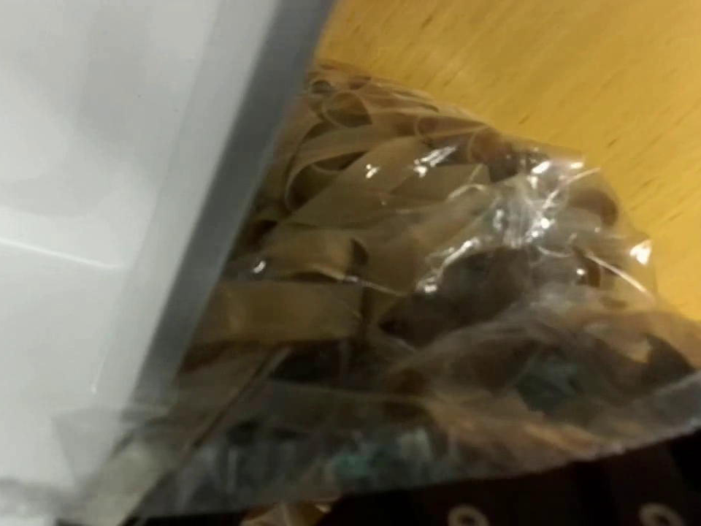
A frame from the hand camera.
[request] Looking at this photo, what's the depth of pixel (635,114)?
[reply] Estimated at 23.7 cm.
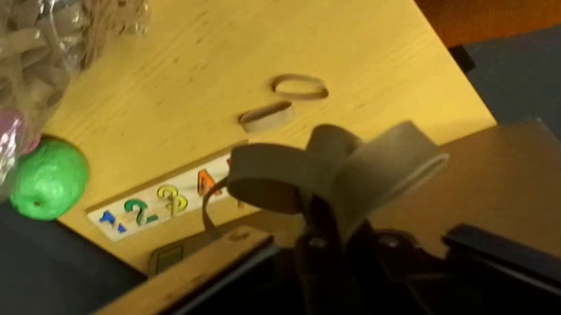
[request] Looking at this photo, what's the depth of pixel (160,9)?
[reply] Estimated at 43.5 cm.
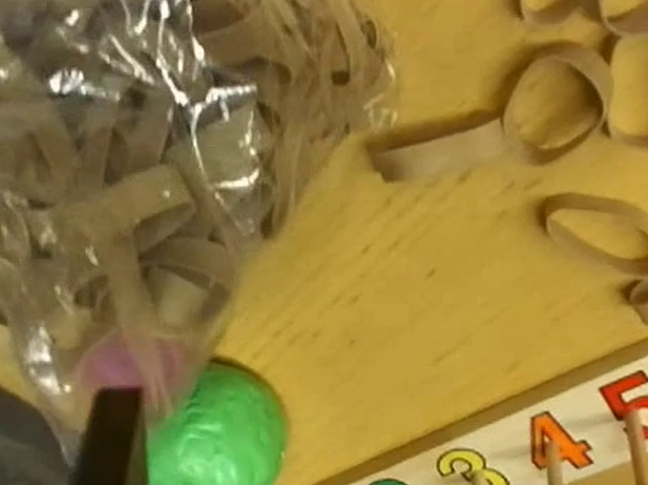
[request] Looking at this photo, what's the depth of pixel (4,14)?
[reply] Estimated at 27.3 cm.
